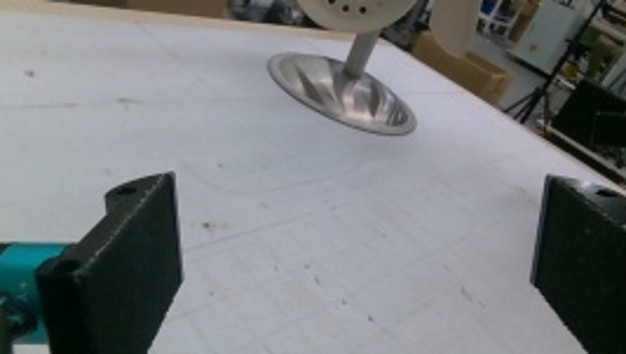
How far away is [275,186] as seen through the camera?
0.299 metres

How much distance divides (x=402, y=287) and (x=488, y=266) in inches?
3.26

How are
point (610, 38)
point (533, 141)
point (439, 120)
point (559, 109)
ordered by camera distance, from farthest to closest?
point (610, 38) → point (559, 109) → point (533, 141) → point (439, 120)

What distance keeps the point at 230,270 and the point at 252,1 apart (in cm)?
244.6

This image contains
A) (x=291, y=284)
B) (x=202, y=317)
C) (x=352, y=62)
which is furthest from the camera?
(x=352, y=62)

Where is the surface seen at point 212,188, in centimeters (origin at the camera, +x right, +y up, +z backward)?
(-5.4, -0.6, -27.4)

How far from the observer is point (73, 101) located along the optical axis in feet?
0.959

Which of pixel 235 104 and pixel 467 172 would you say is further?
pixel 467 172

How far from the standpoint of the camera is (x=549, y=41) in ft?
14.739

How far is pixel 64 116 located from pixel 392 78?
394 millimetres

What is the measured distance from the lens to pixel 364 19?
0.425 metres

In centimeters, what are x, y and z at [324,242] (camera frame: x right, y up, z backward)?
(0.6, -3.5, -27.3)

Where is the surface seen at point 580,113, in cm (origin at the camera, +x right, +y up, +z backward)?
(150.8, 35.7, -287.6)

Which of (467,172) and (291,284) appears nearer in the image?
(291,284)

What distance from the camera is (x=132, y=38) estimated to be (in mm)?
398

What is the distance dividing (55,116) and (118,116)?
35mm

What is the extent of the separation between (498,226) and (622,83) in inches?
132.37

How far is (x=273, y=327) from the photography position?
0.690 ft

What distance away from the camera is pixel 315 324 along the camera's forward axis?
22.0 centimetres

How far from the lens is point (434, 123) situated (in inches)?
20.20

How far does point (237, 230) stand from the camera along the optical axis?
25.2 cm
